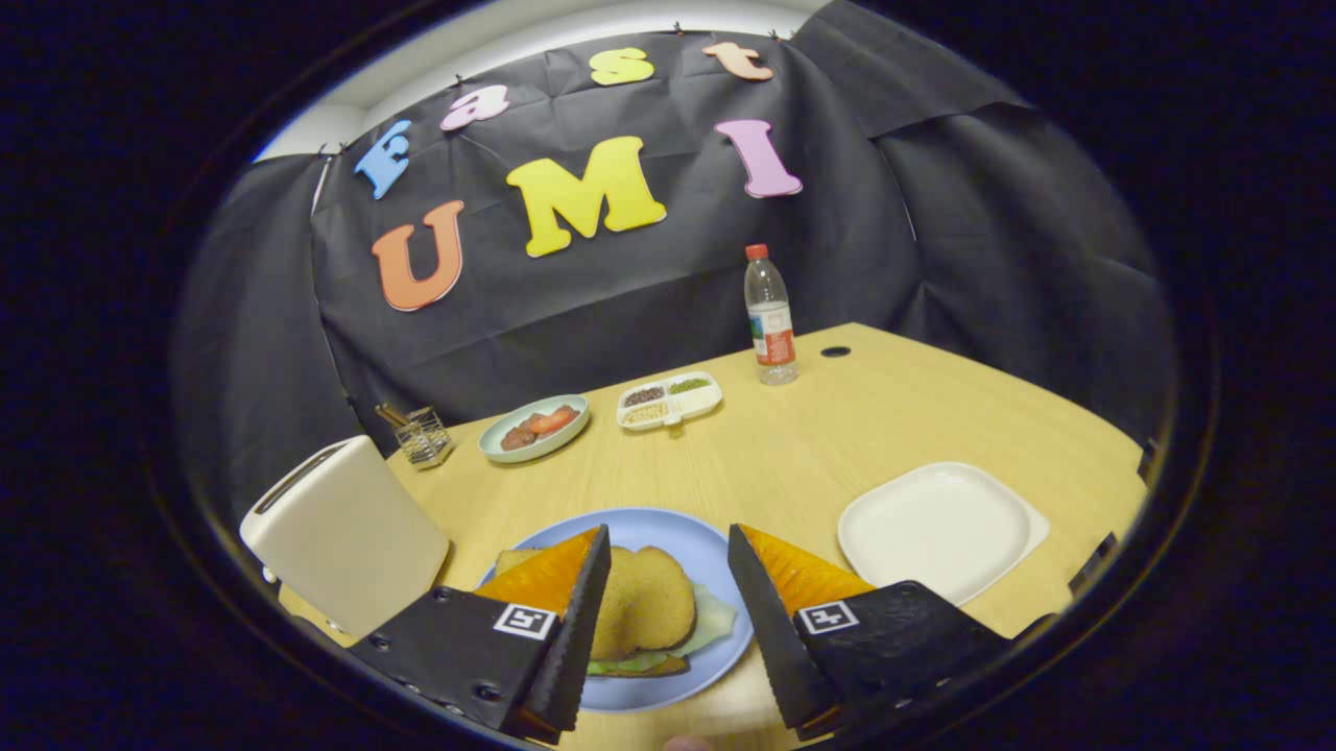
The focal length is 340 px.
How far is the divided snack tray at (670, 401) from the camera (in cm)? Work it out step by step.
Real size ≈ 17.5 cm
Edges: (616, 416), (721, 388)
Size in the image = √((721 - 616)² + (416 - 388)²) = 109 px
Depth = focal length × real size / size in the image = 340 × 17.5 / 109 = 54.6 cm
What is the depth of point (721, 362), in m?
0.71
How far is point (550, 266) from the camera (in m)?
0.75
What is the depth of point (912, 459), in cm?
26.4
